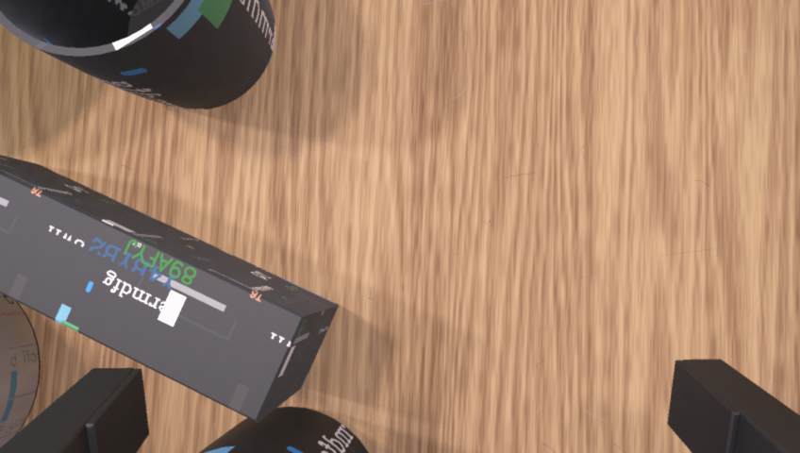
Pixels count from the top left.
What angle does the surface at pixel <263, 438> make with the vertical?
Approx. 0°.
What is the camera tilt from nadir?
Approx. 7°.
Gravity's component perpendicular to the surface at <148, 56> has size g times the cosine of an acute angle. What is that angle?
Approx. 90°.
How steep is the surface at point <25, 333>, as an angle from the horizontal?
Approx. 90°.
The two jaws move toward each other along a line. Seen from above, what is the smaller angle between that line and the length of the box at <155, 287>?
Approx. 25°.
